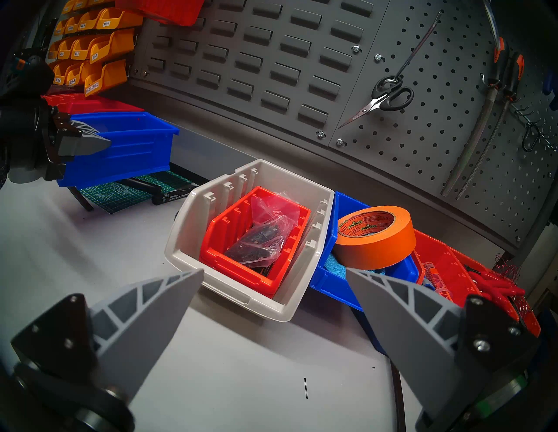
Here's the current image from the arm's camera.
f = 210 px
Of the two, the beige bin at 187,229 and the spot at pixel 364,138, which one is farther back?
the spot at pixel 364,138
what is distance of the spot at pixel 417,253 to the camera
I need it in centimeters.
35.9 cm
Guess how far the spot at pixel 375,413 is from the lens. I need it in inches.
8.1 in
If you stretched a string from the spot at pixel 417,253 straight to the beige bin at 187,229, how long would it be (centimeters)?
38.2 cm
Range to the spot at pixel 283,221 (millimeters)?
329 mm
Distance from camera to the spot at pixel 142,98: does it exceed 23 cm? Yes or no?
yes
